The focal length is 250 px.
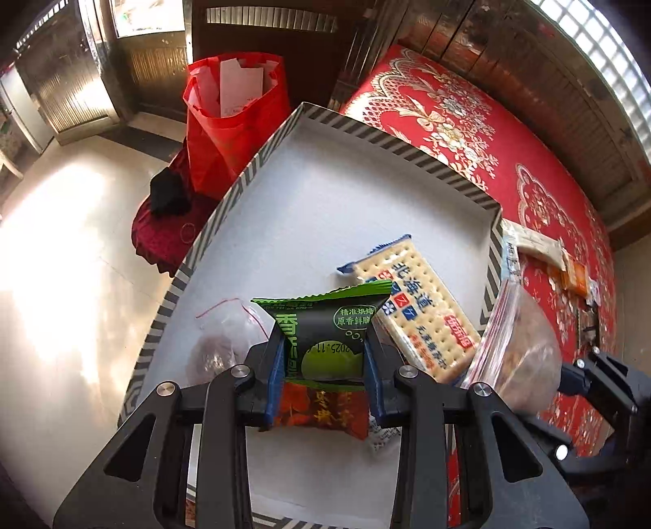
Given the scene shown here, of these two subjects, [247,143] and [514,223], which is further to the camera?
[247,143]

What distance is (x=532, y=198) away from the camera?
289mm

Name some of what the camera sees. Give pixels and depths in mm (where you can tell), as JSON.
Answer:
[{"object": "cracker pack", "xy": [415, 309], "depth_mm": 162}, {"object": "orange packet", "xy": [575, 277]}, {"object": "red candy packet", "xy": [321, 406], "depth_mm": 132}, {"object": "green snack packet", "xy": [326, 325], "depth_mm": 101}, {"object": "red bag", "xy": [232, 117], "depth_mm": 309}]

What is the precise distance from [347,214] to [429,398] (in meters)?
0.169

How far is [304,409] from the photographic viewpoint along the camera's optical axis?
132mm

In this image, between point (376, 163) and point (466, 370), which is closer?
point (466, 370)

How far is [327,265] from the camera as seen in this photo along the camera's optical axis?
193 mm

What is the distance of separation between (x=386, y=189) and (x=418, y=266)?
0.086m

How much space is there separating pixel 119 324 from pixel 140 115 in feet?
4.395

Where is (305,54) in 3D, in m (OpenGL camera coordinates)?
(-0.036, 0.451, -0.394)

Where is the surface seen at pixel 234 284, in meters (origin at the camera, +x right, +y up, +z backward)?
(-0.064, -0.014, -0.175)

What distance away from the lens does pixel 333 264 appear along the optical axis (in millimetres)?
194

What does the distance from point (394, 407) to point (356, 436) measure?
87 millimetres

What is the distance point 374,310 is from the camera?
4.14 inches

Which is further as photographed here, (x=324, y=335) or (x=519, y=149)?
(x=519, y=149)

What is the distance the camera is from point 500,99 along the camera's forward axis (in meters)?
0.413

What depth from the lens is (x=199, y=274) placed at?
16.3 cm

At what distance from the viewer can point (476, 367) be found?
0.281 feet
